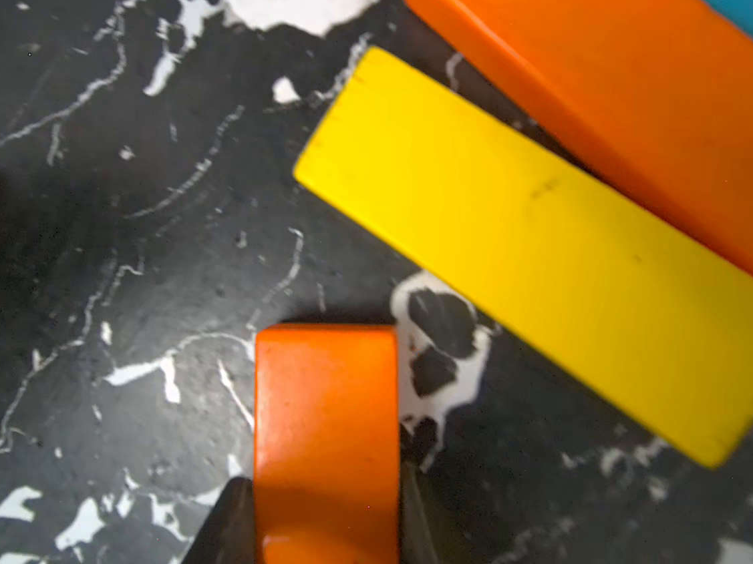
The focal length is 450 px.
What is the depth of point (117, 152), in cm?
11.1
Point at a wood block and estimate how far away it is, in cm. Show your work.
Location: (635, 309)
Opposite edges: (502, 323), (597, 181)
Apparent size = √((597 - 502)² + (323 - 181)²) = 171 px
True size ≈ 3.0 cm
Depth = focal length · true size / apparent size = 450 · 3.0 / 171 = 7.9 cm
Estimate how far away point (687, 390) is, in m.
0.08
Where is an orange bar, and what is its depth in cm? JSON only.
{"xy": [657, 92], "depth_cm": 8.2}
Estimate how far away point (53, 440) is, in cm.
11.0
